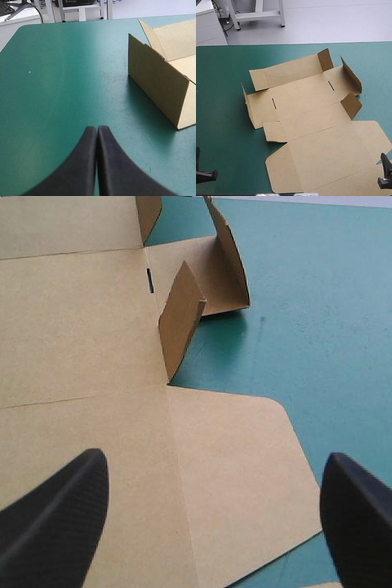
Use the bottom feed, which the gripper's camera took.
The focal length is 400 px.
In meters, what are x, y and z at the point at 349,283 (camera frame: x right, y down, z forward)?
(0.192, -0.136, 0.496)

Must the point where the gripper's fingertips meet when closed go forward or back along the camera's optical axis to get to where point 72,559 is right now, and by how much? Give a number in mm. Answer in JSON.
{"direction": "back", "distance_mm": 24}

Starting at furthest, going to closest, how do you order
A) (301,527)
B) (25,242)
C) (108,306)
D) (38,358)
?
(25,242) → (108,306) → (38,358) → (301,527)

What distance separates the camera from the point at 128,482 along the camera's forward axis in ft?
0.990

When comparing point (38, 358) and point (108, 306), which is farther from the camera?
point (108, 306)

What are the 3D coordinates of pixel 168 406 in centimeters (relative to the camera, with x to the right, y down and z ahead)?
(-2.4, 1.2, 35.3)

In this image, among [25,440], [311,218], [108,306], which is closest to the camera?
[25,440]

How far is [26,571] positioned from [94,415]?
0.277 m

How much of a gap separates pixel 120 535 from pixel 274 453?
129mm

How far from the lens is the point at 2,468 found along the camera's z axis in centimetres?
31.1

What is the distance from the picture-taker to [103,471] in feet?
0.388

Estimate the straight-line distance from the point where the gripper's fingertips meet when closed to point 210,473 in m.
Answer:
0.187

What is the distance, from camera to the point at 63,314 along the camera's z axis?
44.5cm

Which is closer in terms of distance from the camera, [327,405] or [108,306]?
[327,405]

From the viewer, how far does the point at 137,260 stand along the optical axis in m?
0.528

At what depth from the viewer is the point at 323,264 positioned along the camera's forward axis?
1.738 feet

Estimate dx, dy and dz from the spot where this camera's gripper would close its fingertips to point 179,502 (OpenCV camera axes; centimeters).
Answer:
(-1.7, 5.2, 16.7)

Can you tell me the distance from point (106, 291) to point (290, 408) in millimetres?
262

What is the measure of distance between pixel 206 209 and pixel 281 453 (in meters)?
0.483

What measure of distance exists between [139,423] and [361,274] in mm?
361

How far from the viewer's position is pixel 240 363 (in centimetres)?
39.2

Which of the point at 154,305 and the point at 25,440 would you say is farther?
the point at 154,305

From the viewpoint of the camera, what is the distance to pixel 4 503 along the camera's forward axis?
0.957 feet

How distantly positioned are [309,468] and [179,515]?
0.105 metres

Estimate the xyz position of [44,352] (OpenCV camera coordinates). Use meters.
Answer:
(-0.148, -0.039, 0.401)

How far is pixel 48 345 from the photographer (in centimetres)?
40.8

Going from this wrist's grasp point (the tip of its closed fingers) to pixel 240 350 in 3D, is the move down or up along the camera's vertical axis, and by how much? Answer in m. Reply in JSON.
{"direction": "up", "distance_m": 0.068}
